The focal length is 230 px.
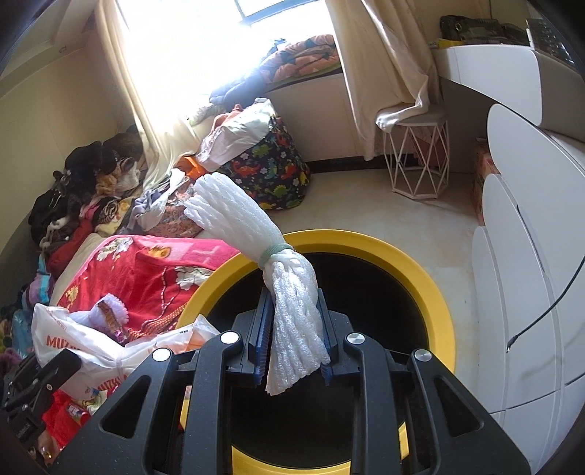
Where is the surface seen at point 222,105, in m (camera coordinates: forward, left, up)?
(1.309, 0.474, 0.936)

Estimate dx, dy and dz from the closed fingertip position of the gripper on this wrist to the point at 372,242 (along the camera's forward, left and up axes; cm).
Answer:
(10.1, -8.6, 3.4)

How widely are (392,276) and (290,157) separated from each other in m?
1.10

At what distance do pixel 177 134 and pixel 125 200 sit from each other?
0.67 m

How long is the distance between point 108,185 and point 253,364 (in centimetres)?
188.7

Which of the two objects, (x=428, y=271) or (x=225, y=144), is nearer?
(x=428, y=271)

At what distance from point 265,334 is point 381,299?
0.19m

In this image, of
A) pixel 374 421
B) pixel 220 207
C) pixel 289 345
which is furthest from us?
pixel 220 207

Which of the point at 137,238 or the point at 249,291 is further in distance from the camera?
the point at 137,238

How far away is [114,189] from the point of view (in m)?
1.31

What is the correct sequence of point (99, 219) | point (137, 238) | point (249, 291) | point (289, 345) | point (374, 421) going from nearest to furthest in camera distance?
point (374, 421) < point (289, 345) < point (249, 291) < point (137, 238) < point (99, 219)

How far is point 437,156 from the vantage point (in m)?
0.86

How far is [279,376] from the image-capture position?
82mm

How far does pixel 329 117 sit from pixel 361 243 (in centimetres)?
118.6

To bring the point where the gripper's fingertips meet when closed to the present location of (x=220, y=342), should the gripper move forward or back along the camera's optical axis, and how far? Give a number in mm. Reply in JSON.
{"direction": "back", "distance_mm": 55}

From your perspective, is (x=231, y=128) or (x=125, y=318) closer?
(x=125, y=318)

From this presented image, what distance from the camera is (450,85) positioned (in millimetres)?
676

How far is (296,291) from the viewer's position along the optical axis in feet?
0.33

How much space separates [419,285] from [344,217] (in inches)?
37.22

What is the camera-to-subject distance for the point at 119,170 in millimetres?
1306

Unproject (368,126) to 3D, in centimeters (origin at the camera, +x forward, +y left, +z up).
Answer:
(96.3, -38.3, 56.3)

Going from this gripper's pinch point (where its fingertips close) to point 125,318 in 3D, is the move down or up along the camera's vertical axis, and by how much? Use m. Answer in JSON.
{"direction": "down", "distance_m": 0.093}

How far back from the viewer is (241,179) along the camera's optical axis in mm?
1150

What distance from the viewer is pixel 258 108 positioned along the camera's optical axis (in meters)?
1.04

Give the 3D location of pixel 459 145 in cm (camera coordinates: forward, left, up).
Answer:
(85.4, -88.4, 49.6)

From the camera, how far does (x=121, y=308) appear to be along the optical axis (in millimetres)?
277

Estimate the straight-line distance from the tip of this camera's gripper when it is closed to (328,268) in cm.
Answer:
14.5
